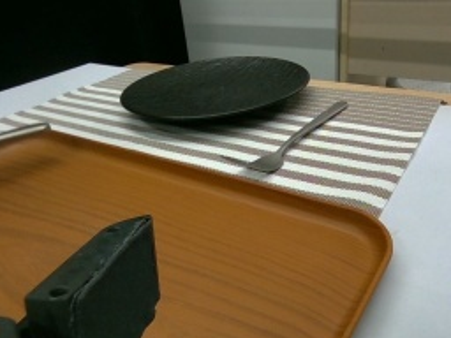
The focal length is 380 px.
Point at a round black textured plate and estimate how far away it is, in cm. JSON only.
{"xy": [214, 88], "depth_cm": 45.2}
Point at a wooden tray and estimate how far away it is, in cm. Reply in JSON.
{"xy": [273, 256], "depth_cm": 21.7}
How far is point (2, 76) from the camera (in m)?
1.065
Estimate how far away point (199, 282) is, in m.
0.204
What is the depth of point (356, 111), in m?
0.386
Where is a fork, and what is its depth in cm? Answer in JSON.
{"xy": [270, 162], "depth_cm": 30.8}
